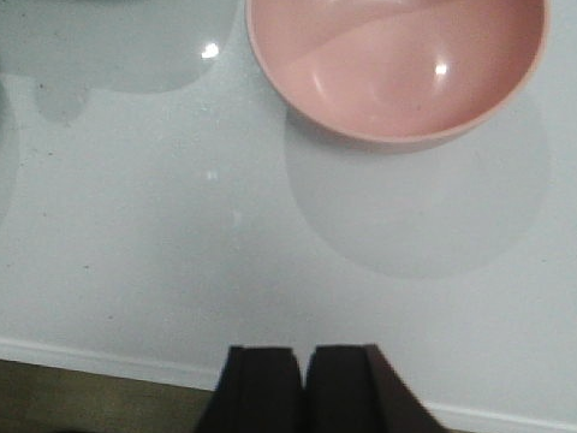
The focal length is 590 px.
Quick one: depth of the surface at 125,46? Round it. 34 centimeters.
Tell me how far into the scene the surface at 88,137 sits, measured from the camera. Round it. 32 centimeters.
Which object has the greater depth, the surface at 166,49 or the surface at 387,431? The surface at 166,49.
distance camera the surface at 369,10
Round it. 31 centimeters.
